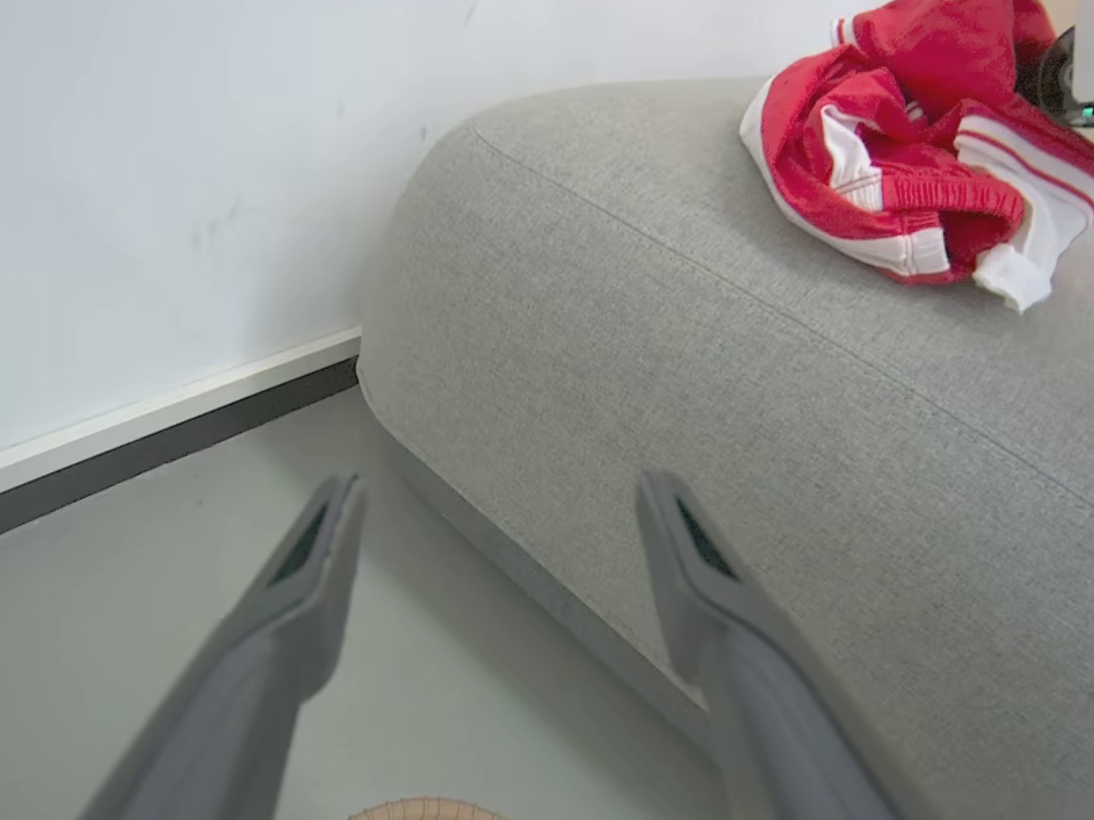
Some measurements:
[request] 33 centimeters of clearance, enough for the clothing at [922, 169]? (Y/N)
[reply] Y
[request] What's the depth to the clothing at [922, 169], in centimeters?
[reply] Approx. 30.6 centimeters
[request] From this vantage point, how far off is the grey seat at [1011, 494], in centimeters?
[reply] Approx. 27.4 centimeters
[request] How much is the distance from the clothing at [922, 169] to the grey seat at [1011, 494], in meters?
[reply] Approx. 0.156 meters
